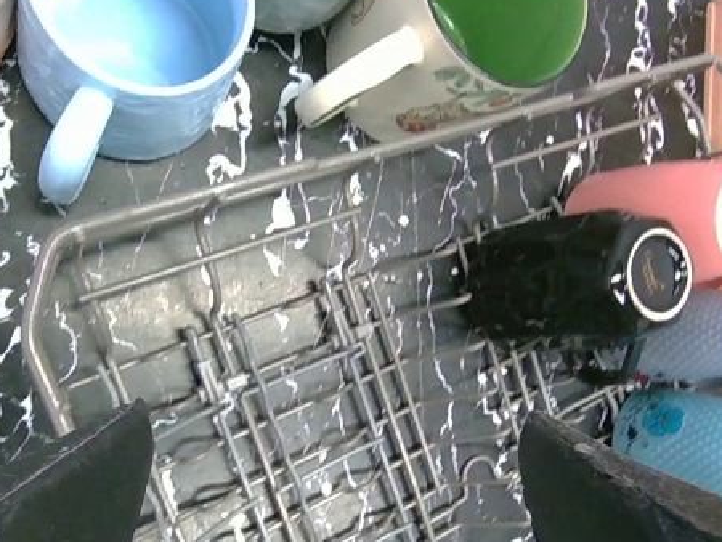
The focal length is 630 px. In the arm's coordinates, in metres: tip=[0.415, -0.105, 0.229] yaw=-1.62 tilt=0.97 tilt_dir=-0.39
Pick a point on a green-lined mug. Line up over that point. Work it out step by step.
Green-lined mug: at (459, 15)
Where the gripper would land: (168, 381)
Gap right in the picture ~ 0.150 m
Gap up in the picture ~ 0.208 m
Picture right, in the arm's axes = (cos(yaw), sin(yaw)) = (cos(-1.62), sin(-1.62)) = (-0.049, -0.999)
Picture up, in the arm's axes = (-sin(yaw), cos(yaw)) = (0.999, -0.049)
Move = gap right * picture right + gap up * picture up = 0.150 * (-0.049, -0.999) + 0.208 * (0.999, -0.049) = (0.200, -0.160) m
Goal = tip + move = (0.415, -0.105) + (0.200, -0.160) = (0.615, -0.265) m
Length of the move = sqrt(0.200**2 + (-0.160)**2) = 0.256 m
Lined up before the move (within 0.02 m)? 0.256 >= 0.02, so no
